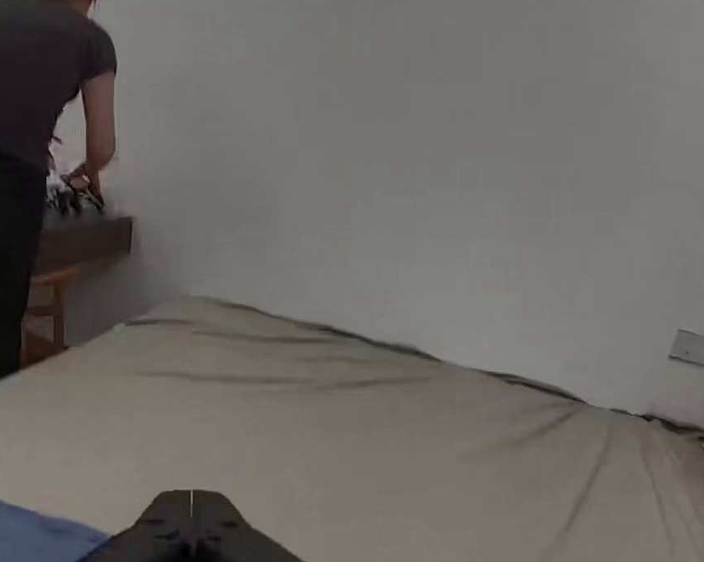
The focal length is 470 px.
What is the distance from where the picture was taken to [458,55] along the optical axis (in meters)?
1.30

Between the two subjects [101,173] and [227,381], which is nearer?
[227,381]

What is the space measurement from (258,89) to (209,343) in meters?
0.82

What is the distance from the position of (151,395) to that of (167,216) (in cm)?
85.5

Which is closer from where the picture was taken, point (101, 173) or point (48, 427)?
point (48, 427)

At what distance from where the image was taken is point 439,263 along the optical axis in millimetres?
1432

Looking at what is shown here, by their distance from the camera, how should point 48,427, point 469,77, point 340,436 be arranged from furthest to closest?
point 469,77 > point 340,436 > point 48,427

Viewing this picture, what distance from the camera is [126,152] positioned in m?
1.51

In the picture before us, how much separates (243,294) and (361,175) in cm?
55.6

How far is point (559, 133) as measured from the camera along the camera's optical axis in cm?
130.6

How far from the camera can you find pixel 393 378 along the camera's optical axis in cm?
125.2

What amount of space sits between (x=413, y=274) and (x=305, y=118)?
0.58m

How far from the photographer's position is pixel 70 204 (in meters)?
1.37

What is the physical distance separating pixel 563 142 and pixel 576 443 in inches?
32.26

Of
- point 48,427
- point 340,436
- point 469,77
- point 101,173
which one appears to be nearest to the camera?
point 48,427

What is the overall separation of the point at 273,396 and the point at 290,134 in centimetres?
83.1

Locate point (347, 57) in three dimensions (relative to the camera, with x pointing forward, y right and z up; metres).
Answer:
(1.349, 0.021, 0.681)

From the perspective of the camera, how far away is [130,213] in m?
1.55

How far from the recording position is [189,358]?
1.06 meters

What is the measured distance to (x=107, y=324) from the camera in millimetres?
1653

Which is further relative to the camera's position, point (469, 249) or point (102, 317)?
point (102, 317)

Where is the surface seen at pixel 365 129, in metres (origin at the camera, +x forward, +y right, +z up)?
(1.387, 0.059, 0.454)

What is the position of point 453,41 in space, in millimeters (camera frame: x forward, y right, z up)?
(1298, 347, 700)
